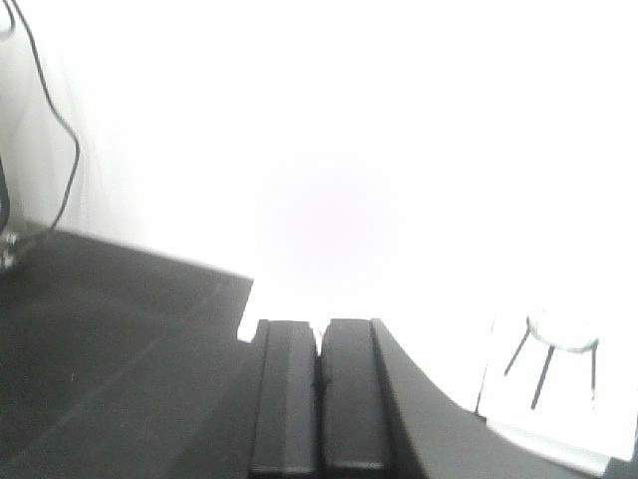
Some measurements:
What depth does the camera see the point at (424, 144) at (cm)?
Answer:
69.3 cm
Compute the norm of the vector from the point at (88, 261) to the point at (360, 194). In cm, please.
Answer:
53.6 cm
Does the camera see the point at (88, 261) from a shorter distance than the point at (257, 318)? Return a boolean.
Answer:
false
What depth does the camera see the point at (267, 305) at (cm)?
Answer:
68.0 cm
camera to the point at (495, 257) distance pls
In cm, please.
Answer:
70.9 cm
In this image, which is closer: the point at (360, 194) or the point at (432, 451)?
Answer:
the point at (432, 451)
